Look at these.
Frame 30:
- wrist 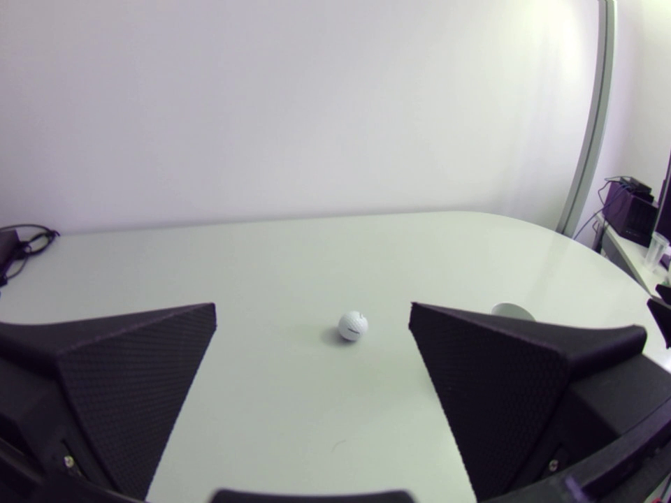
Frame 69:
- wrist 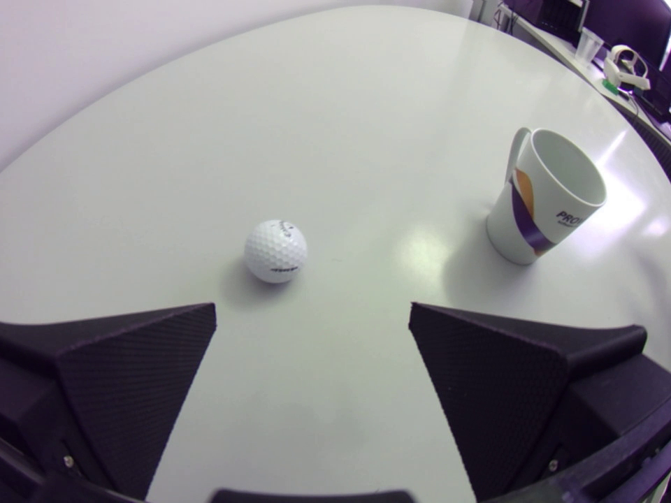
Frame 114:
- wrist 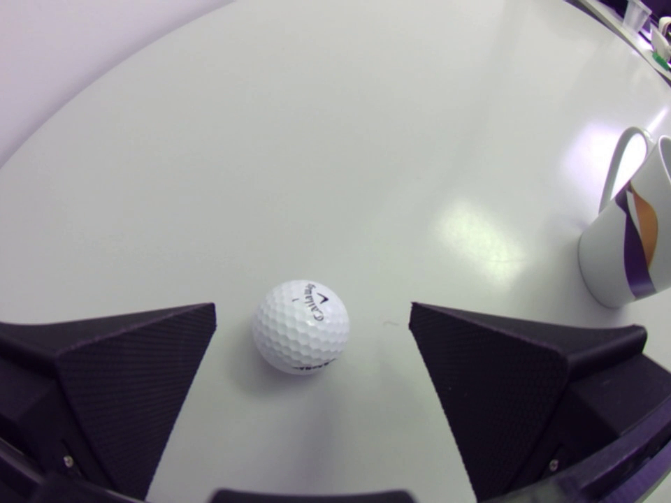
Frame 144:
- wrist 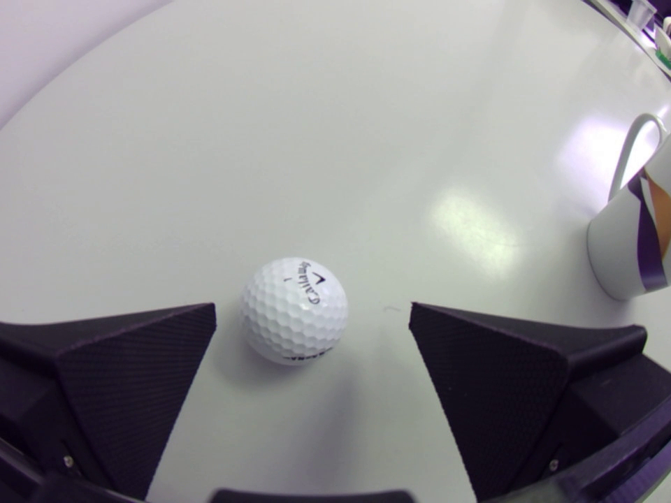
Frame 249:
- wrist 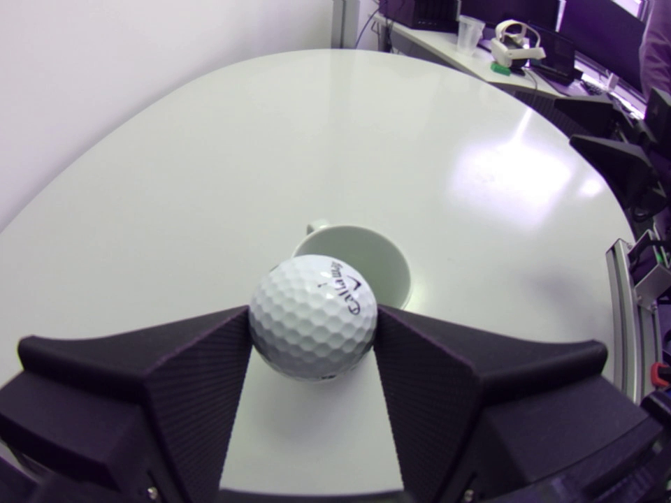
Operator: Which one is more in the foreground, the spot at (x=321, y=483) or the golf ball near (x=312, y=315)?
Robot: The golf ball near (x=312, y=315).
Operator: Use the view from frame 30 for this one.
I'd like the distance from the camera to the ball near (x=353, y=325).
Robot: About 44.2 cm.
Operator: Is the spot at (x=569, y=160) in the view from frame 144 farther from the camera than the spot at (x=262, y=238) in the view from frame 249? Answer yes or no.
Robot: No.
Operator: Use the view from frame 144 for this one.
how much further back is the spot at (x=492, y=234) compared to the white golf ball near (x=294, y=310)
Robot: About 5.9 cm.
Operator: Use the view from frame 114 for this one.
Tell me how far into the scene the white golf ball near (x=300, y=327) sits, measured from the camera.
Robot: About 12.2 cm.
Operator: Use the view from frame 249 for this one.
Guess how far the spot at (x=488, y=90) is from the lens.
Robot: About 67.5 cm.
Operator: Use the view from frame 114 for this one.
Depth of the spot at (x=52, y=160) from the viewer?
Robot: About 21.2 cm.
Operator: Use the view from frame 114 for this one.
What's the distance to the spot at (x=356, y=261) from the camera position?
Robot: About 17.7 cm.
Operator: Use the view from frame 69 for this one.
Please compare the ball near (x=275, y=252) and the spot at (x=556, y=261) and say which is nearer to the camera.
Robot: The ball near (x=275, y=252).
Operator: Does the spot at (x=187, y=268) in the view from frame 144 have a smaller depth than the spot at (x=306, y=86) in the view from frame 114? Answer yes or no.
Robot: Yes.
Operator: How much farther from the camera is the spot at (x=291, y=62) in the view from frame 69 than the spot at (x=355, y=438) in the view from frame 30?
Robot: 6.3 cm.
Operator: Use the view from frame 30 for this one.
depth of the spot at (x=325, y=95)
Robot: About 63.8 cm.
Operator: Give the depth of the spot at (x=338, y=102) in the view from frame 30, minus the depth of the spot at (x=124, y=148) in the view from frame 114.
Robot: 44.3 cm.
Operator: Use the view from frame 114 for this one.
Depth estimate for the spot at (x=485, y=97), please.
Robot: About 23.7 cm.
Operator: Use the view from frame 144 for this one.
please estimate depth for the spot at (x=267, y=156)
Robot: About 17.7 cm.
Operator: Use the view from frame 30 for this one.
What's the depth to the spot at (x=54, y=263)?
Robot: About 48.2 cm.
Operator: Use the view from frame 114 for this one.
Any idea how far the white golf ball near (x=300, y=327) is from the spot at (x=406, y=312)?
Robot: About 6.8 cm.
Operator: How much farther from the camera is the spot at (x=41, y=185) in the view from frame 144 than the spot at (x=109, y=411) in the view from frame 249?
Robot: 12.3 cm.
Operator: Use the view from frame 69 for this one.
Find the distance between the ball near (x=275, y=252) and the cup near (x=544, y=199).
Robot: About 19.2 cm.
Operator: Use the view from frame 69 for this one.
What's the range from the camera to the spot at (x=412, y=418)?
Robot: About 18.9 cm.
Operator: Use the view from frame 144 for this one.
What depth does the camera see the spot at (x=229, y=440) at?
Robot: About 12.4 cm.
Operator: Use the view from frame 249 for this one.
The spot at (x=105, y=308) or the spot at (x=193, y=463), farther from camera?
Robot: The spot at (x=105, y=308).
